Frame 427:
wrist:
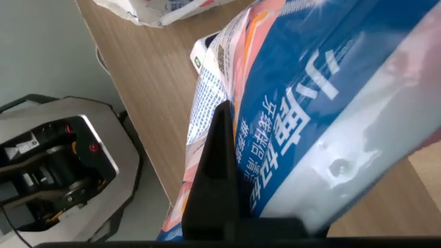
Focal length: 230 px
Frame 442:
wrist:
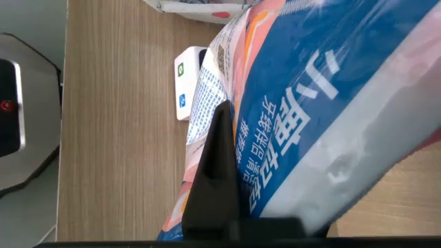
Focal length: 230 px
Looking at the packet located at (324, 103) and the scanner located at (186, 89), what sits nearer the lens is the packet.
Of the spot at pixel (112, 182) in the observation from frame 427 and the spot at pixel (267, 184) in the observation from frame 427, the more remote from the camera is the spot at pixel (112, 182) in the observation from frame 427.
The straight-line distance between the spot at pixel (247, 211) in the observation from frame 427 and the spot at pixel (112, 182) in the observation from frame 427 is 78.4 cm.
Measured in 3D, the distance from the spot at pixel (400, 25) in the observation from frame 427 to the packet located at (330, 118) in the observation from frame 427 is 2.1 cm.
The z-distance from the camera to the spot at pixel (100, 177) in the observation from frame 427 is 76.1 cm.
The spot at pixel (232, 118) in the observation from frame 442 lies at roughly 9.7 cm from the camera.
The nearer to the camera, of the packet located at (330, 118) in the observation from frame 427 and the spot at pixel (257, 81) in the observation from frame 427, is the packet located at (330, 118) in the observation from frame 427.
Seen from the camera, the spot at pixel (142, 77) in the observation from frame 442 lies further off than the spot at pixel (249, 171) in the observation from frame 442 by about 22.2 cm.
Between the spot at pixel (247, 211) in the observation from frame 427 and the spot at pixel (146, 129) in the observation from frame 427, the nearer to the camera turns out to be the spot at pixel (247, 211) in the observation from frame 427.
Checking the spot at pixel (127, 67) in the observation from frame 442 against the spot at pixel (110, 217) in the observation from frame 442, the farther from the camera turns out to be the spot at pixel (127, 67) in the observation from frame 442.
